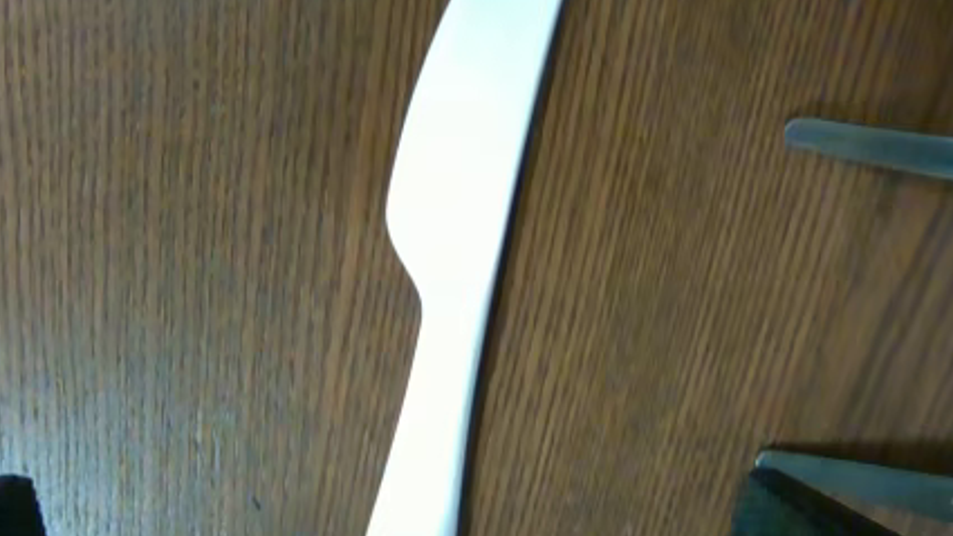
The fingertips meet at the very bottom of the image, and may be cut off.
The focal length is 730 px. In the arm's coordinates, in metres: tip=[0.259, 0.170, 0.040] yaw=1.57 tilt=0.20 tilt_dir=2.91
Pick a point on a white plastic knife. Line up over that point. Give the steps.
White plastic knife: pixel (456, 254)
Spot straight below the gripper: (375, 357)
Offset right in the picture ≈ 0.014 m
Offset up in the picture ≈ 0.023 m
Picture right, in the arm's axes = (cos(yaw), sin(yaw)) = (cos(1.57), sin(1.57)) = (0.001, 1.000)
Picture up, in the arm's axes = (-sin(yaw), cos(yaw)) = (-1.000, 0.001)
Move = offset right × picture right + offset up × picture up = 0.014 × (0.001, 1.000) + 0.023 × (-1.000, 0.001) = (-0.023, 0.014) m
Goal = tip + move = (0.259, 0.170) + (-0.023, 0.014) = (0.236, 0.184) m
Length of the move = √((-0.023)² + 0.014²) = 0.027 m
Lined up to begin with (within 0.02 m)? 0.027 ≥ 0.02, so no
